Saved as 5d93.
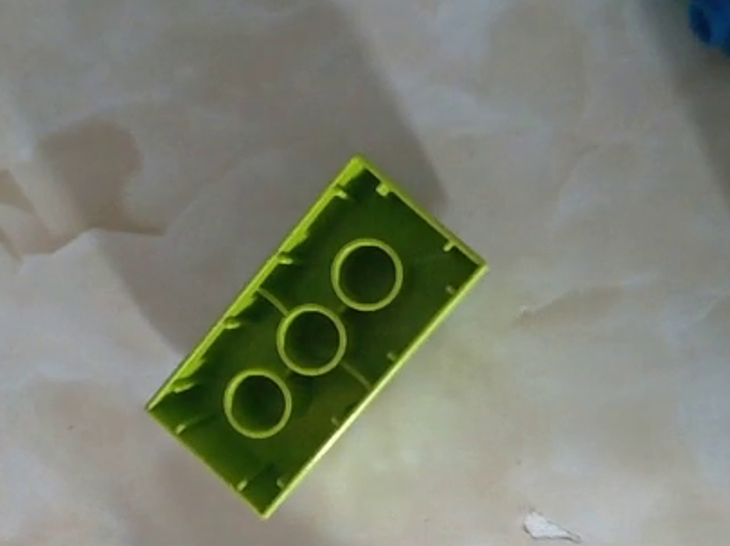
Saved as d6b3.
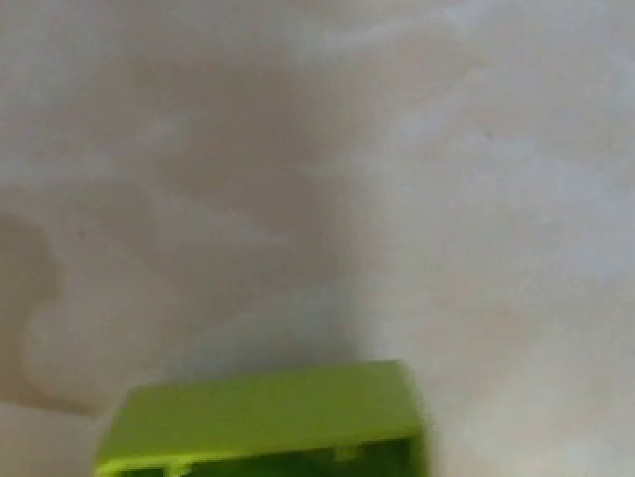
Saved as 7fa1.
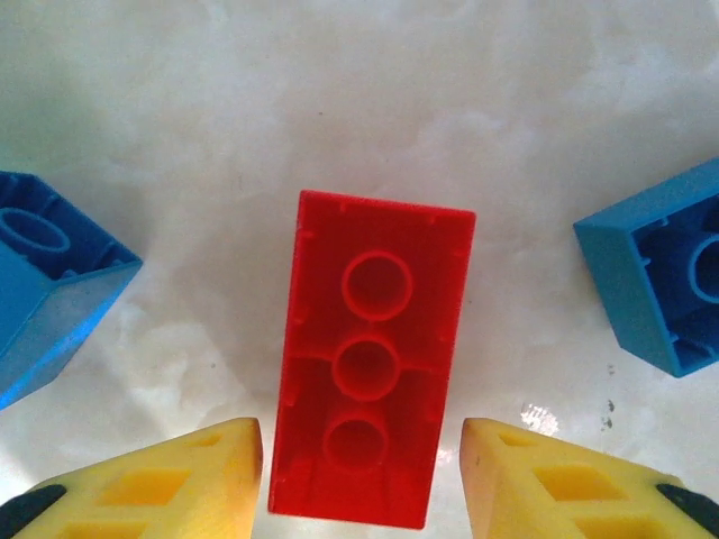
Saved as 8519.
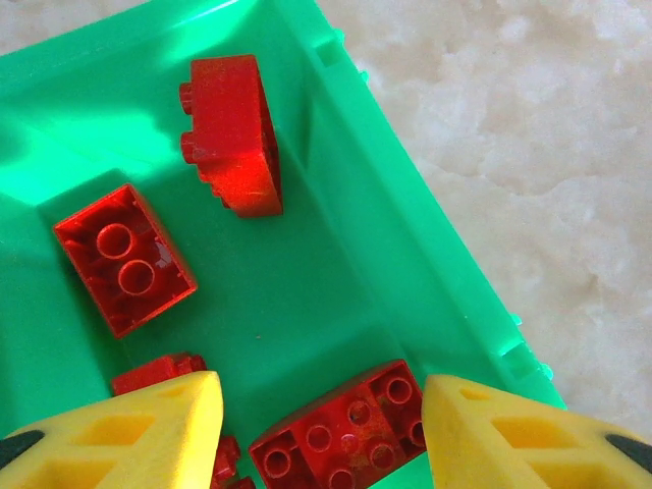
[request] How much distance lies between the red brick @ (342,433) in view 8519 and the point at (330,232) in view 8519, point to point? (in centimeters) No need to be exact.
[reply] 8cm
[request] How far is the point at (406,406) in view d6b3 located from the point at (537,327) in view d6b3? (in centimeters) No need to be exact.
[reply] 2cm
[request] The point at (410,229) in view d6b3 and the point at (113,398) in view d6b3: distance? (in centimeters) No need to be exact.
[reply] 4cm
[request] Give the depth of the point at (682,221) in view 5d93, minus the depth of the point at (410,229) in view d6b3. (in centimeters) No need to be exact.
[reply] 4cm
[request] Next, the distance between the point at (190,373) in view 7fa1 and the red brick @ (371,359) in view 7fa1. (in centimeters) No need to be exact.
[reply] 5cm
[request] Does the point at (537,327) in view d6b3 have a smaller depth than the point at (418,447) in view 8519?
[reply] yes
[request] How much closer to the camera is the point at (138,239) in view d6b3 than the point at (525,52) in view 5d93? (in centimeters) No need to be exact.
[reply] 5cm
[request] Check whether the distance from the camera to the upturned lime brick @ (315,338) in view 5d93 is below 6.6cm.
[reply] no
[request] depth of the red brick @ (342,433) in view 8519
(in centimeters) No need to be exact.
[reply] 14cm
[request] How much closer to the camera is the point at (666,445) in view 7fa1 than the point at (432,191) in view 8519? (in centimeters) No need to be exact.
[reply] 7cm
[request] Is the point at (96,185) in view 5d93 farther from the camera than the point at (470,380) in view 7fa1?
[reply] yes
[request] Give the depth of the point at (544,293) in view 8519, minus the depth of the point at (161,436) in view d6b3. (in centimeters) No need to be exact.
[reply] 9cm
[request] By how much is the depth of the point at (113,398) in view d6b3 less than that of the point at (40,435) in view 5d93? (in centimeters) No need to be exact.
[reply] 7cm
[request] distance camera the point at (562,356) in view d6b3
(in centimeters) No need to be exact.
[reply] 10cm
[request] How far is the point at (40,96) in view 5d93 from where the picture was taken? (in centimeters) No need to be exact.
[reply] 17cm
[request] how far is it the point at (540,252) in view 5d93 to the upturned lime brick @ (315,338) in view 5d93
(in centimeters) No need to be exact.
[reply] 5cm
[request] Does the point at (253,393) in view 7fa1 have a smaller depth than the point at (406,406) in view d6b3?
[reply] no
